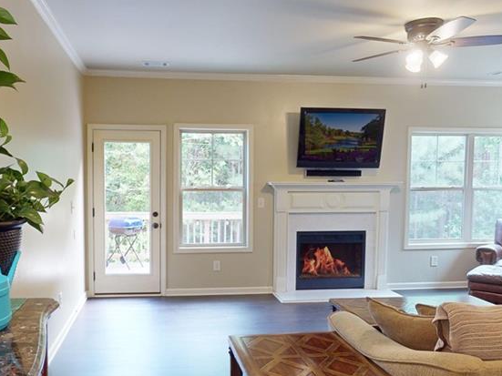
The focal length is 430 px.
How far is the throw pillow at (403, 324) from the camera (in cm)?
174.7
